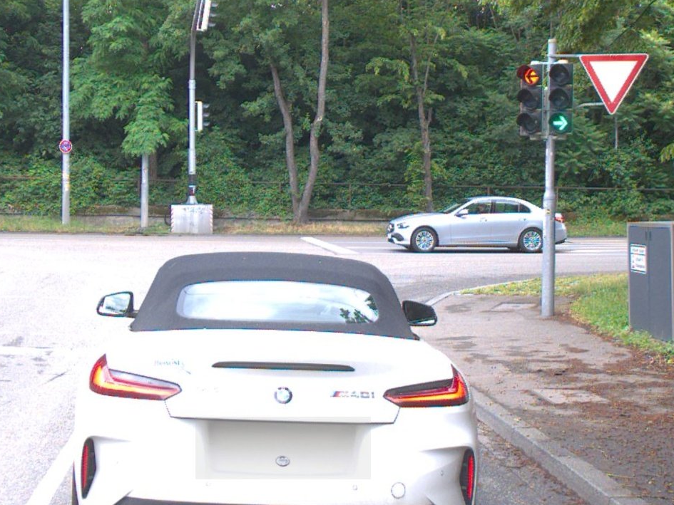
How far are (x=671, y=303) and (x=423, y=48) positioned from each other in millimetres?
27882

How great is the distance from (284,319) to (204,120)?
113ft

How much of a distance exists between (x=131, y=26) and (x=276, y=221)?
8224 mm

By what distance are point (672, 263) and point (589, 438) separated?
17.1 feet

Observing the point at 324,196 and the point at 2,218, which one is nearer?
the point at 2,218

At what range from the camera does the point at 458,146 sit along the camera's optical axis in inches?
1641

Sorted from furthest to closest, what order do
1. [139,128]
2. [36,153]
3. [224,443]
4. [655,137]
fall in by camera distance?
[655,137], [36,153], [139,128], [224,443]

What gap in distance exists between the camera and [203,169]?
40.8m

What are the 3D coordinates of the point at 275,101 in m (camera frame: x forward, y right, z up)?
(40.48, -2.16, 5.08)

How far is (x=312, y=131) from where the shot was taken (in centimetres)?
3951

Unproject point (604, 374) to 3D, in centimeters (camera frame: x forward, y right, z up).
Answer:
(1068, 242, -105)

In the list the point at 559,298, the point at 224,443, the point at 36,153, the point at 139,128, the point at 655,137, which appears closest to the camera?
the point at 224,443

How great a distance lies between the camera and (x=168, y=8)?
3887 centimetres

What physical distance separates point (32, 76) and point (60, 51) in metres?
1.45

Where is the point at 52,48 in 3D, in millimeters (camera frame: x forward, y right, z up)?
(44036, -11081, 7606)

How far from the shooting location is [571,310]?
15525mm

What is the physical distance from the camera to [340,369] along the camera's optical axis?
4767 mm

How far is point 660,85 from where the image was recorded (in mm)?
45440

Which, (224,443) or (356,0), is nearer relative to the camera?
(224,443)

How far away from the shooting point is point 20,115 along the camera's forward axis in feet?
141

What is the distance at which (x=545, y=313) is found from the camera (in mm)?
15456

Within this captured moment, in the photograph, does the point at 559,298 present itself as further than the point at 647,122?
No

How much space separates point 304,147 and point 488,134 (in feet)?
21.8
